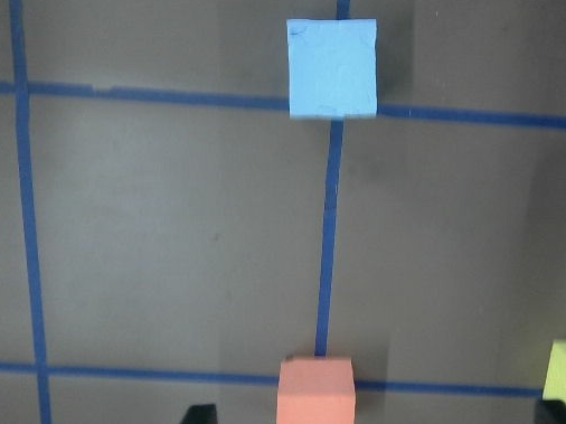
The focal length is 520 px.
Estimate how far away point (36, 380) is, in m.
0.462
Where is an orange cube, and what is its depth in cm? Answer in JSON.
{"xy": [315, 389], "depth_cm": 40.9}
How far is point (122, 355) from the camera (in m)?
0.457
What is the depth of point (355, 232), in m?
0.433
